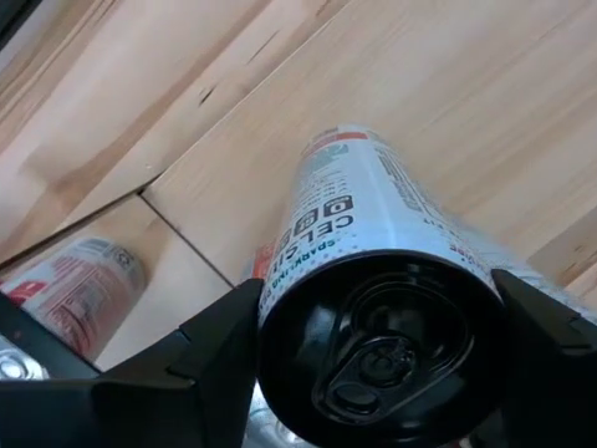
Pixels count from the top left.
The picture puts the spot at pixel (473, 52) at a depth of 9 inches.
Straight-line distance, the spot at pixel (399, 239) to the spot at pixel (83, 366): 4 inches.
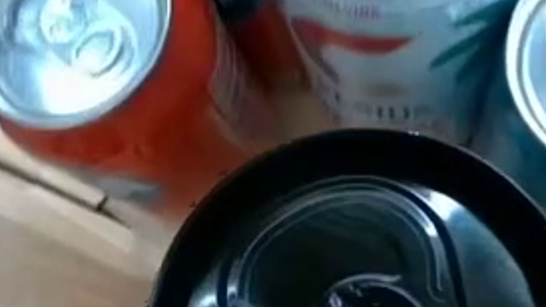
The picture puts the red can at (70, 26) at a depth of 6 inches.
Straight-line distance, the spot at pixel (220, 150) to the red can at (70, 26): 2 inches.
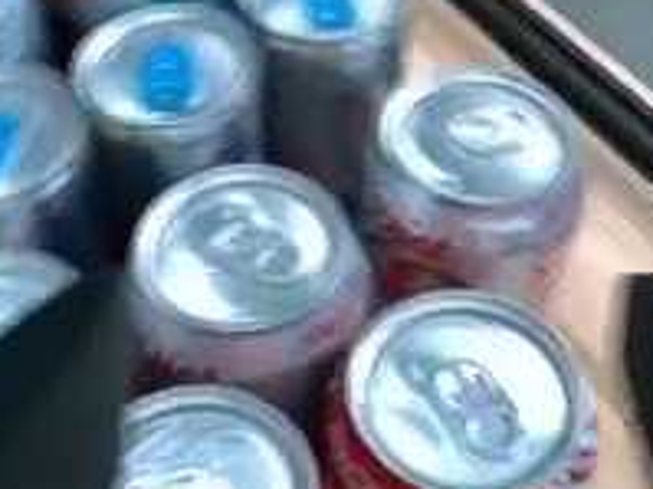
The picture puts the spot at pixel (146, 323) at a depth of 11 inches.
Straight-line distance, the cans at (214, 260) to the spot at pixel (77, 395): 8 inches.
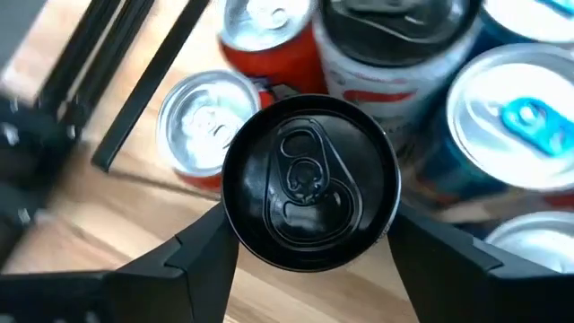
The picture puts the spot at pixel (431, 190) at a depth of 6 inches.
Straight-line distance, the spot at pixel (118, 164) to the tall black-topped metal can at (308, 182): 13 inches.
